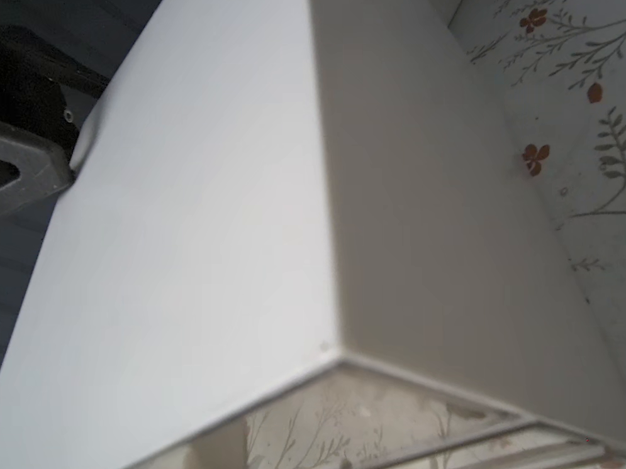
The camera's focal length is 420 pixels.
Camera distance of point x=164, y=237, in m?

Point x=164, y=237 lies at roughly 0.091 metres from the camera.

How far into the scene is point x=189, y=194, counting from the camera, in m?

The depth of point x=189, y=194 is 0.089 metres.

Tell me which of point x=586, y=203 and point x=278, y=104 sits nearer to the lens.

In the depth comparison of point x=586, y=203 and point x=278, y=104, the closer one is point x=278, y=104.

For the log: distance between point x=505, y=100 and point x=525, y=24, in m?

The real-world distance between point x=505, y=100 and point x=525, y=24 is approximately 0.044 metres.

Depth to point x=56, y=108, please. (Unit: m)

The range from the camera to point x=56, y=108 is 0.227 metres.

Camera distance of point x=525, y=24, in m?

The distance between the camera and point x=525, y=24 comes out to 0.226 metres.

